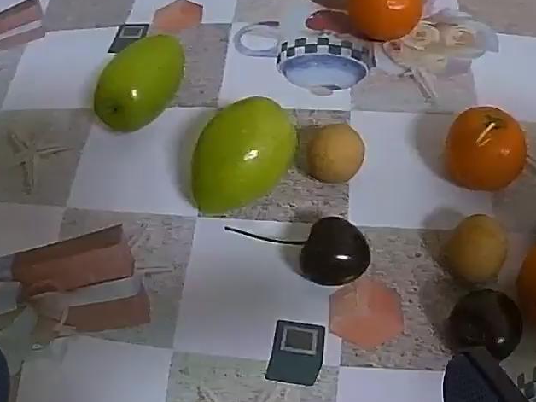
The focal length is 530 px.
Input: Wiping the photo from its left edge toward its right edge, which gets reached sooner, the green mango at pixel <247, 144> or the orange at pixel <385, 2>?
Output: the green mango
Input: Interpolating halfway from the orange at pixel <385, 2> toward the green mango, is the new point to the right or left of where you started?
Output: left
